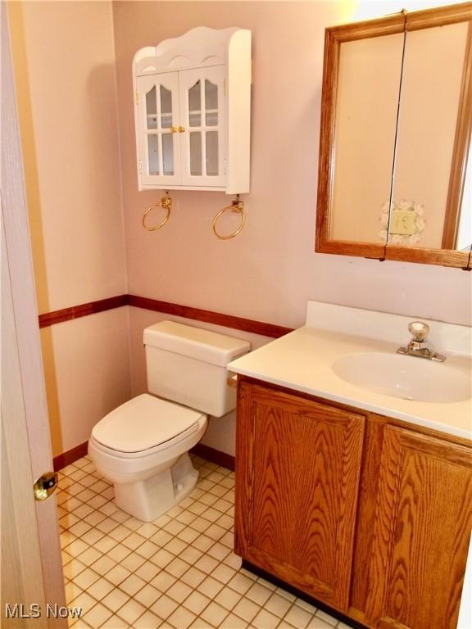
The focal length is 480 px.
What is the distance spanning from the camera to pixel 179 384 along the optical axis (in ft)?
7.38

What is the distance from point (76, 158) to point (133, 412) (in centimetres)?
124

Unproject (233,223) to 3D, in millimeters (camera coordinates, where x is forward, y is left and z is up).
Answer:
(2145, 13, 409)

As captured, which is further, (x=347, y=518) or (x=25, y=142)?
(x=25, y=142)

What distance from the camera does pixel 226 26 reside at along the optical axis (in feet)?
6.42

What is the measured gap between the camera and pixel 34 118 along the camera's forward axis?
2.07 m

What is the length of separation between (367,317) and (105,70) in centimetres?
175

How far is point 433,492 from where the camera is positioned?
4.19ft

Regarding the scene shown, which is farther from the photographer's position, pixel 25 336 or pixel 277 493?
pixel 277 493

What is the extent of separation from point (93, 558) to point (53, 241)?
140 cm

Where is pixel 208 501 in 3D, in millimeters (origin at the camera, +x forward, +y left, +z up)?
(2236, 129, -881)

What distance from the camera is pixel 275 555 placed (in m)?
1.68

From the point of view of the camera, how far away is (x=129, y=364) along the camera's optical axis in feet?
9.06

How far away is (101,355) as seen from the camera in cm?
258

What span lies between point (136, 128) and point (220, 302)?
2.86 feet

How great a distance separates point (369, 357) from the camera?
1.69 metres

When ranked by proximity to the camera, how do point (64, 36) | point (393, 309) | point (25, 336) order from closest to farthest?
point (25, 336)
point (393, 309)
point (64, 36)

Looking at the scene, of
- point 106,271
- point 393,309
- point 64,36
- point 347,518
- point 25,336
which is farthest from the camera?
point 106,271

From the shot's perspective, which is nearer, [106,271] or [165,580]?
[165,580]

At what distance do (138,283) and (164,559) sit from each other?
4.51 ft

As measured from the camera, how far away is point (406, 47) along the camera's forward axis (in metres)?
1.52

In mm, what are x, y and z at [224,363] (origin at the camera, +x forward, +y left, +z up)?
(2059, 51, -211)

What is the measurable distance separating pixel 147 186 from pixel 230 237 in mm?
441
